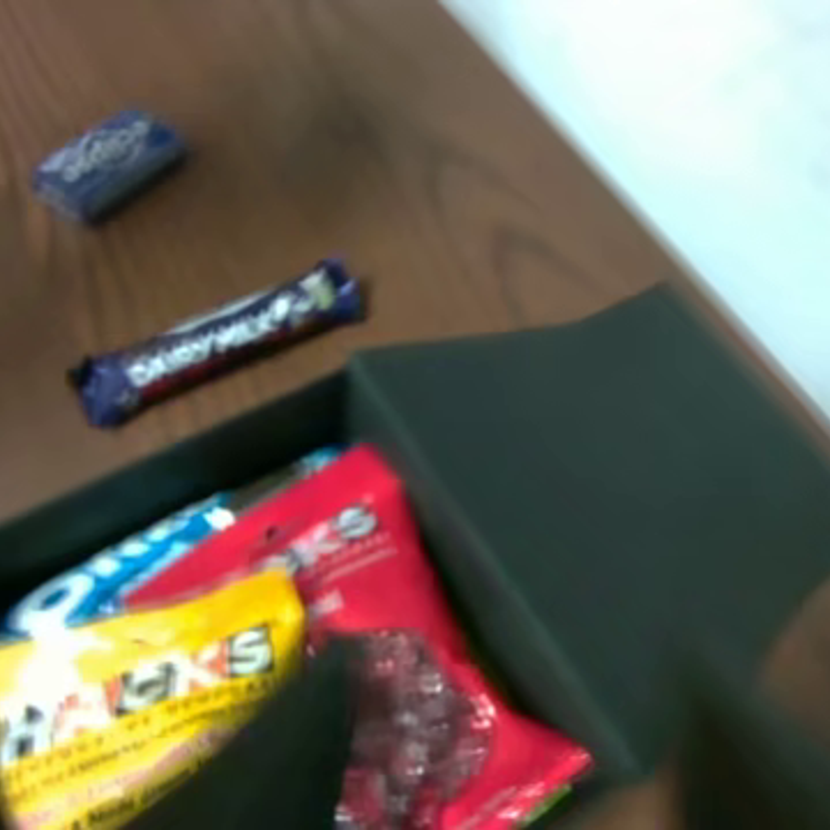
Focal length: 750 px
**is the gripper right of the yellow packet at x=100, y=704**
Yes.

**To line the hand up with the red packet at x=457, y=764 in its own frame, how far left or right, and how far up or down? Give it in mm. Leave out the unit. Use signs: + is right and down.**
(-16, 159)

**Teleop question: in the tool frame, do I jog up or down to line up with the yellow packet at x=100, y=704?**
down

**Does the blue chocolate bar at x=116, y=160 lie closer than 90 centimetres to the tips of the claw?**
Yes.

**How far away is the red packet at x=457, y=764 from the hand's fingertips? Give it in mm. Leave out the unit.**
202

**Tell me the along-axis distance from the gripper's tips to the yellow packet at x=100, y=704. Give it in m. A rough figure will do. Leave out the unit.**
0.11

